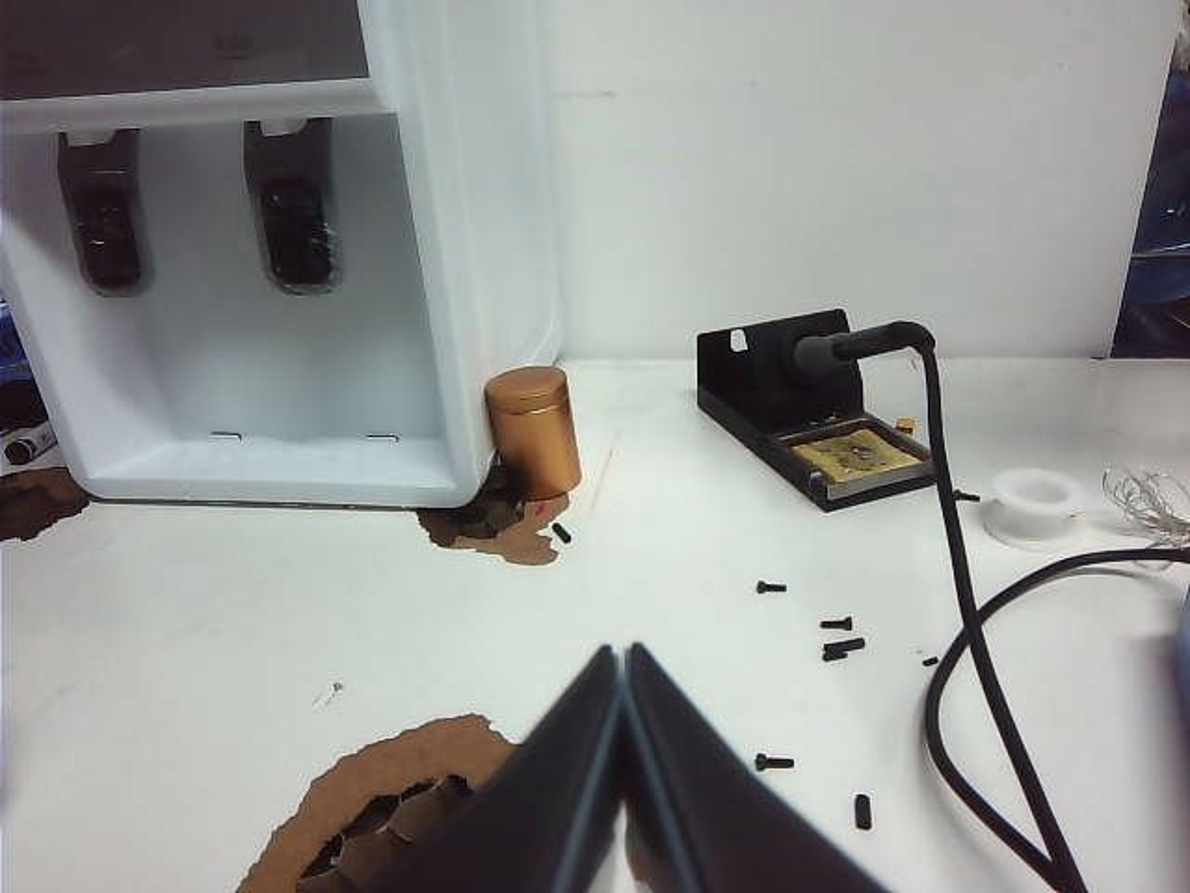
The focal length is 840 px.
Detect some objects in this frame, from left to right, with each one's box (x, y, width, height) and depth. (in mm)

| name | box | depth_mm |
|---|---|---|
| white plastic cabinet | [0, 0, 562, 506] | 527 |
| copper-colored canister | [485, 367, 95, 133] | 479 |
| black soldering iron holder | [697, 309, 236, 203] | 541 |
| white plastic spool | [984, 467, 100, 84] | 431 |

